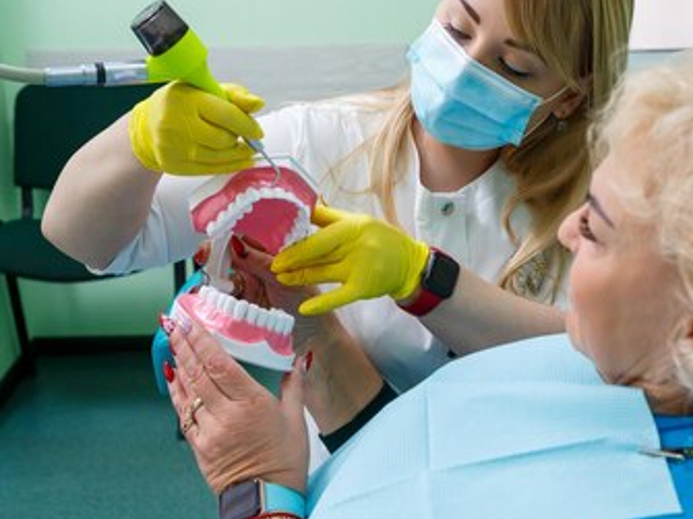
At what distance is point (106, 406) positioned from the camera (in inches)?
143

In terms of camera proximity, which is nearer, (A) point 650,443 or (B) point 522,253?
(A) point 650,443

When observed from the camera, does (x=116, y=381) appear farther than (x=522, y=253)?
Yes

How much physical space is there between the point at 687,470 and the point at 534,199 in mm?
683

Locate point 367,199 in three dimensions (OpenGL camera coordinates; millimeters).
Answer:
(30, 87, -1681)

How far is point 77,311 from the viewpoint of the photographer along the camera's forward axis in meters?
3.98

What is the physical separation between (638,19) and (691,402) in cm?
290

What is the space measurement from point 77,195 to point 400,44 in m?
2.34

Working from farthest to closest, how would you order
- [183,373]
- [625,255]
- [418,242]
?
1. [418,242]
2. [183,373]
3. [625,255]

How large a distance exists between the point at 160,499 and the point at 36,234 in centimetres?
89

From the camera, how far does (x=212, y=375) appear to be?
124 cm

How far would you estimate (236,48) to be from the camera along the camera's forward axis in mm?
3658

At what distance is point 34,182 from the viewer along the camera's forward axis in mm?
3623

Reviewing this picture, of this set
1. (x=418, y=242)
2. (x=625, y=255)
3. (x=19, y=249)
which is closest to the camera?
(x=625, y=255)

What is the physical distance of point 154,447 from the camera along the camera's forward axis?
3348mm

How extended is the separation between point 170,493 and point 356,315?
1613mm

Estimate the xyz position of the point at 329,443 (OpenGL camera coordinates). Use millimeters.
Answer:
(-21, -239, -1507)

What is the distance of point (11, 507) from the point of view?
3027mm

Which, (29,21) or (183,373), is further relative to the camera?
(29,21)

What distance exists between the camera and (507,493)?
1050mm

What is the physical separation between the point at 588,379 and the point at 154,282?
113 inches

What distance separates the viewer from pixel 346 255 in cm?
143

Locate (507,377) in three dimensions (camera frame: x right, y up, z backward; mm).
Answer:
(176, -128, -1254)
